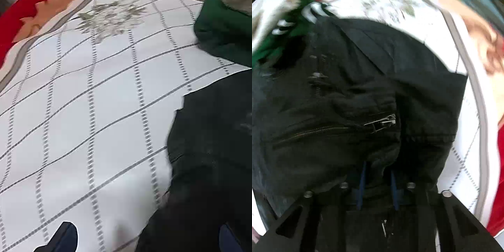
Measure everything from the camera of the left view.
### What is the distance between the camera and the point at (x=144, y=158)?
19.2 cm

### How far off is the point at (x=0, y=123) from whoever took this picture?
25.3 cm

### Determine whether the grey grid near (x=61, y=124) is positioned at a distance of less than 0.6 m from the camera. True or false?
true

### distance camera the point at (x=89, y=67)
27.3 cm

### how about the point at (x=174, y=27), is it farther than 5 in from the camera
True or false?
true

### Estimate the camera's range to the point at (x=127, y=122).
21.6 cm

